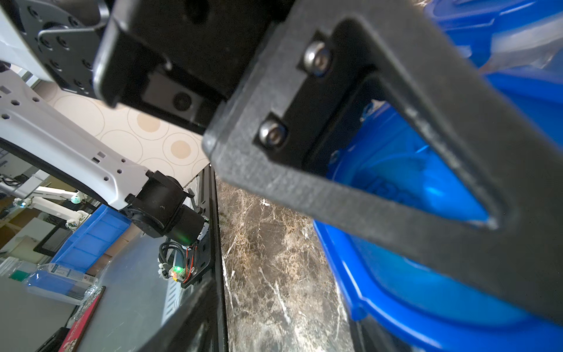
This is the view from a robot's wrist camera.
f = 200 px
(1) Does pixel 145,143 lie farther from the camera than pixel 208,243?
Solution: Yes
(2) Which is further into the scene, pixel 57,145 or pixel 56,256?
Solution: Pixel 56,256
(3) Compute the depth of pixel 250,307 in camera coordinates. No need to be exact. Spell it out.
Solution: Twenty-five centimetres
